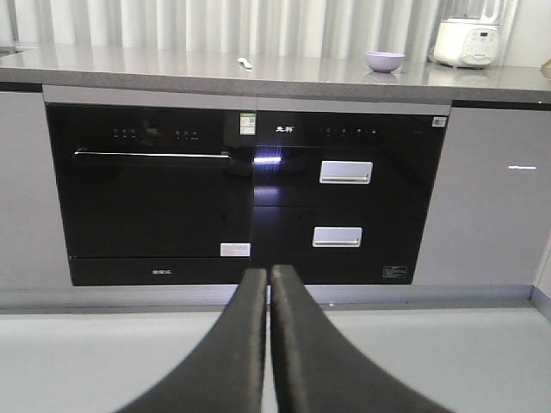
From the viewpoint of this photo, the point at (462,246) is 1.49m away.
The photo places the point at (251,226) at a depth of 1.38m.
The straight-line distance between the point at (110,361) and the point at (46,225) is 0.45m.
Judging by eye, the point at (110,361) is 1.28m from the camera.
The real-world distance between the point at (349,326) and the point at (197,289) is approximately 0.54m.
The estimated depth of the point at (493,116) from the camera is 1.29m.
The point at (46,225) is at a depth of 1.31m.
